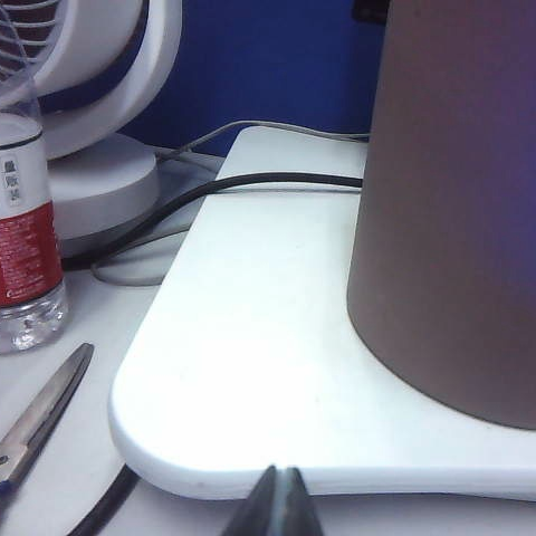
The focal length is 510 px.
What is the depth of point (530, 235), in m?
0.19
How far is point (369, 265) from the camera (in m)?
0.25
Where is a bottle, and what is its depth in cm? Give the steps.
Pixel: (16, 296)
Edges: (16, 37), (16, 350)
Size in pixels = 350 - 37 = 313 px
Physical size ≈ 17.7 cm
Distance from the camera = focal length × physical size / size in pixels = 510 × 17.7 / 313 = 28.8 cm
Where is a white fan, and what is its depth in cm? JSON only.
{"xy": [103, 172], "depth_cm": 39.4}
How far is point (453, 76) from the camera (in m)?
0.18
